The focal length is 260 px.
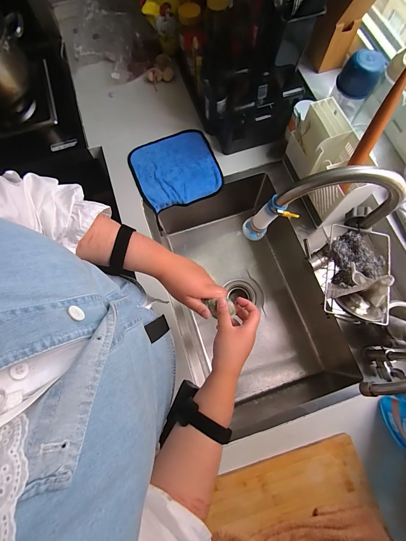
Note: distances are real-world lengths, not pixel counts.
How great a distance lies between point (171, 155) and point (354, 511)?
3.131 feet

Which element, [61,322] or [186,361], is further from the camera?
[186,361]

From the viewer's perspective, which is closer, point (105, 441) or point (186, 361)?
point (105, 441)

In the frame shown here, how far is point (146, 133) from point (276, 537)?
3.615 feet

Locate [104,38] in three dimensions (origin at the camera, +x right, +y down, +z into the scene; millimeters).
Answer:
(-315, -743, 845)

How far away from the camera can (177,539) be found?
30.5 cm

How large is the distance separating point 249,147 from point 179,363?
0.650 m

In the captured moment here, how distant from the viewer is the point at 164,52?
885 mm

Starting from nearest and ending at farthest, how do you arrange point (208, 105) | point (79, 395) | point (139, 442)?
point (79, 395), point (139, 442), point (208, 105)

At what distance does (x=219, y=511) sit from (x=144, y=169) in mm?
851

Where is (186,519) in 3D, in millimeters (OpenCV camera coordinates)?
(-20, 298, 315)

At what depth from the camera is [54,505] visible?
0.524 feet

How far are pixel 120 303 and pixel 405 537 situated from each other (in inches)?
28.92

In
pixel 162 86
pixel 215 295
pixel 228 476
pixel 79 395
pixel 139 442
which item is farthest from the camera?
pixel 162 86

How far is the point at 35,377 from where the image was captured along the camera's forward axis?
7.64 inches

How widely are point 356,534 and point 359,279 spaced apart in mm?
485

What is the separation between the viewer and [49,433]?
6.68 inches

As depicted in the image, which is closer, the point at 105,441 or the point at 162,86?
the point at 105,441

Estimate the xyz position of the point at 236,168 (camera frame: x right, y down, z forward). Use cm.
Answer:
(10.0, -30.6, 79.0)

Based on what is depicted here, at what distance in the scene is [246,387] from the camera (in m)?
0.796

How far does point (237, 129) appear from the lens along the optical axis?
77.4cm

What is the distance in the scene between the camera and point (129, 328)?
0.312m

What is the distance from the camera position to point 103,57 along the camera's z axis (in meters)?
0.890
